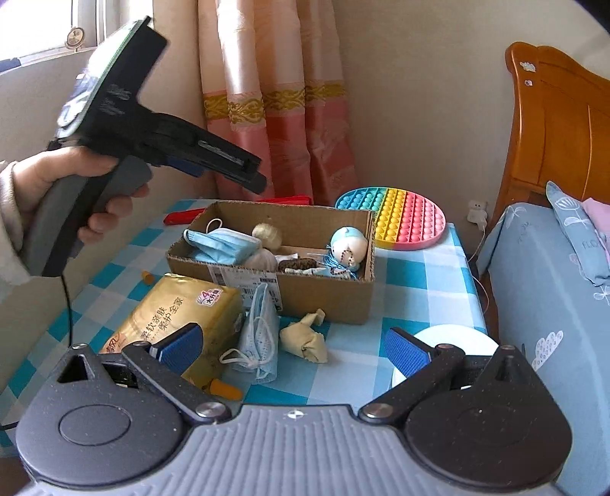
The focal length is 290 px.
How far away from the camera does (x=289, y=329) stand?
0.256m

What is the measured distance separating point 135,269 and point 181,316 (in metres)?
0.216

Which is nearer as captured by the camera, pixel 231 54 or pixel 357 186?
pixel 231 54

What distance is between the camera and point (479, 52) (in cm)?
64.1

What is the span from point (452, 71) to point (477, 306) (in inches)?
36.06

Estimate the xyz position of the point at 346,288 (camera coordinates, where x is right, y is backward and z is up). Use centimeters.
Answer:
(4.6, -25.7, -2.5)

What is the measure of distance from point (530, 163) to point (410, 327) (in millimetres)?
859

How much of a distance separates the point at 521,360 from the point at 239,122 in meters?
0.553

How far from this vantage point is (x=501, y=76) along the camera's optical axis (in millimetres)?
658

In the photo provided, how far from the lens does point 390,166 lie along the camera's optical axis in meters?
1.035

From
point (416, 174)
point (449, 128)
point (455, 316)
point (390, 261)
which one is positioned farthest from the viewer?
point (416, 174)

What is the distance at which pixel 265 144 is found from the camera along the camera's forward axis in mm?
539

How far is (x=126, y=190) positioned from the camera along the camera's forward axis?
7.14 inches

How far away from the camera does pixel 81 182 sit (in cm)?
14.1

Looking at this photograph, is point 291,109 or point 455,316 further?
point 291,109

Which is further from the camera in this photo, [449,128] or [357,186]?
[357,186]

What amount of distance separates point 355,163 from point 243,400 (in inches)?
40.40

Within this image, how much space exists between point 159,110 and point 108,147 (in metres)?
0.416

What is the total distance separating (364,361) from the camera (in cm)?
25.3

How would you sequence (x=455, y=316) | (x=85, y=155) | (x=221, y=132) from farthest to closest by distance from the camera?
(x=221, y=132) → (x=455, y=316) → (x=85, y=155)

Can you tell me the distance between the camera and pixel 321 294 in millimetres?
269

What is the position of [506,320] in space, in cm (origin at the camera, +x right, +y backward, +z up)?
(63.1, -67.3, -17.7)

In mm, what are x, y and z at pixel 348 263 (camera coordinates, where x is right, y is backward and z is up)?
(59, -327, -2)
